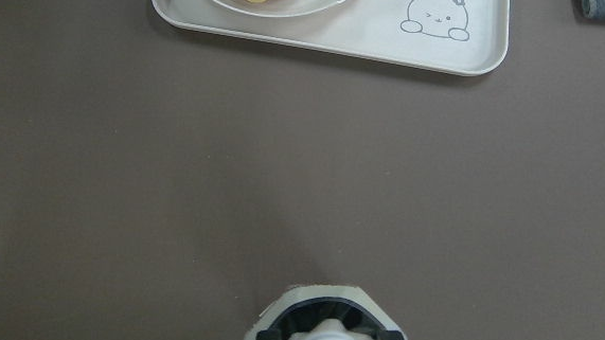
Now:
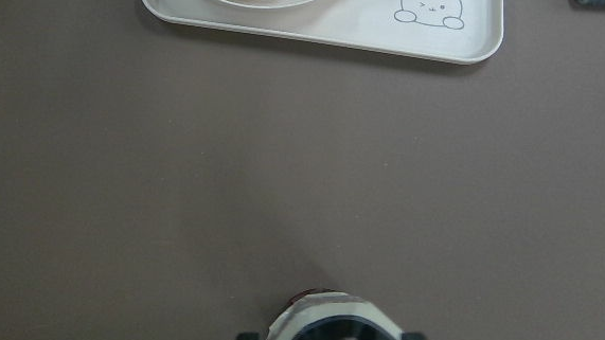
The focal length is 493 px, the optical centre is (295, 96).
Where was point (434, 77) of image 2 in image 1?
[438, 88]
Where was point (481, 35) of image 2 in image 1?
[486, 47]
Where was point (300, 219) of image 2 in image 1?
[302, 225]
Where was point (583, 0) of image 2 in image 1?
[588, 14]
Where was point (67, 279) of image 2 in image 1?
[76, 276]
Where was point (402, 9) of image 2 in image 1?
[408, 19]
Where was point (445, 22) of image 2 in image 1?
[451, 34]
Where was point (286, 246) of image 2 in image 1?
[288, 250]
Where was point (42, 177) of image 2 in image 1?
[54, 177]
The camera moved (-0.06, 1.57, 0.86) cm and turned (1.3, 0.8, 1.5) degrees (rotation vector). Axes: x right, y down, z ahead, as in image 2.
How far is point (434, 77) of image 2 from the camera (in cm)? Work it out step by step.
Same point in image 1: (438, 88)
Lens distortion: small
Without the rotation = (438, 88) rotated by (-1.3, -0.8, -1.5) degrees = (430, 96)
Shift in y = 96 - 77 = 19 px
Pixels from centre = 96 - 96 = 0 px
Depth = (focal length * move down - pixels from centre * move ahead) / shift = (493 * 1.57 - 0 * 0.86) / 19 = (774.01 - 0) / 19 = 774.01 / 19 = 40.7 cm
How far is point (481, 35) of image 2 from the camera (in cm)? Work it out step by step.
Same point in image 1: (486, 47)
Lens distortion: small
Without the rotation = (486, 47) rotated by (-1.3, -0.8, -1.5) degrees = (477, 54)
Shift in y = 54 - 35 = 19 px
Pixels from centre = 54 - 96 = -42 px
Depth = (focal length * move down - pixels from centre * move ahead) / shift = (493 * 1.57 - (-42) * 0.86) / 19 = (774.01 - (-36.12)) / 19 = 810.13 / 19 = 42.6 cm
